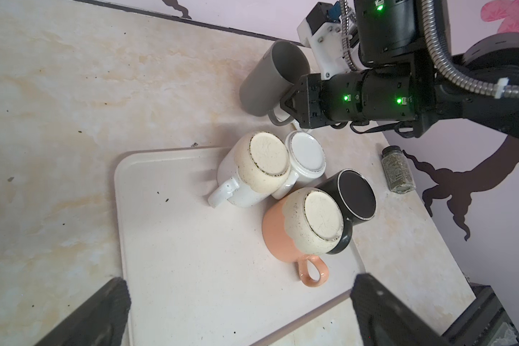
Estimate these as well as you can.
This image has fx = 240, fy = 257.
- Suppose the image were accidentally flipped top-to-bottom. On which side of centre would the black mug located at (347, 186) then be, left or right?
A. right B. left
- A. right
- If a horizontal line swept up the image from its bottom edge, which would it touch first, the black mug or the peach handle?
A. the black mug B. the peach handle
- B. the peach handle
- If a printed copy of the photo were rotated by 180 degrees once, where would the black mug be, right or left?
A. right B. left
- B. left
